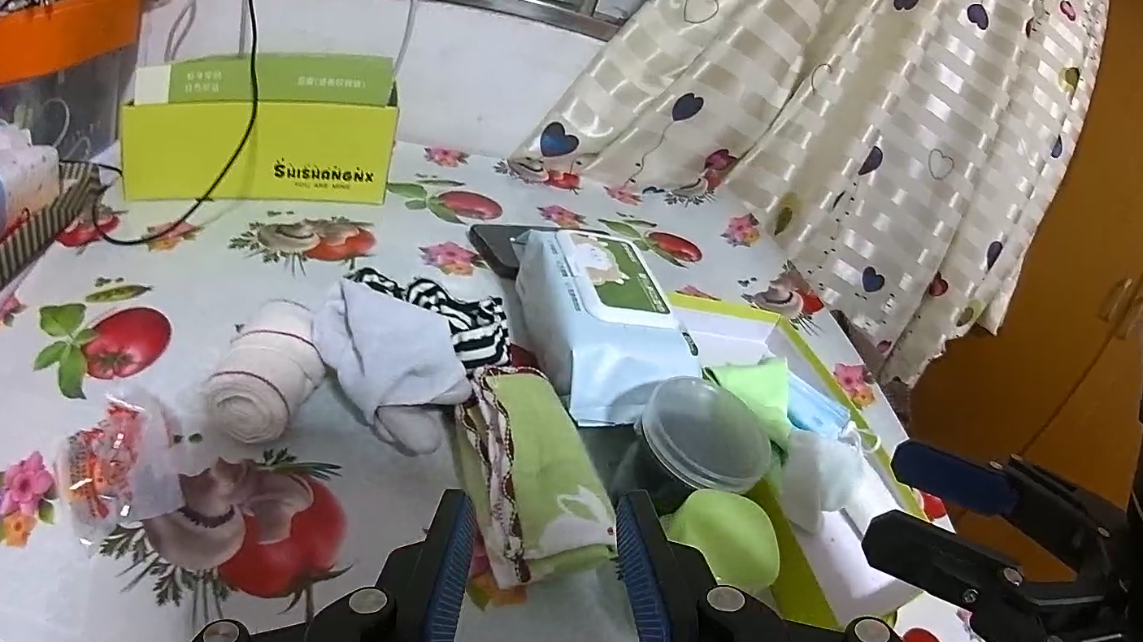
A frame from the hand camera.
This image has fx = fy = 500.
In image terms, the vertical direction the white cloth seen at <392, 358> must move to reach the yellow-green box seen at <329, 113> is up.
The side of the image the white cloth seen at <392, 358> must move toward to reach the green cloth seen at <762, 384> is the right.
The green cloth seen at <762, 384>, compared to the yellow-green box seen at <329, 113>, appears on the right side in the image.
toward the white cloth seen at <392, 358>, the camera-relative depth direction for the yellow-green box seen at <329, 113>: closer
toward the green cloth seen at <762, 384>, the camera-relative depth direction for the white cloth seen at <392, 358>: farther
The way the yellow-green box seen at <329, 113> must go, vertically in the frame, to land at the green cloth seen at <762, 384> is down.
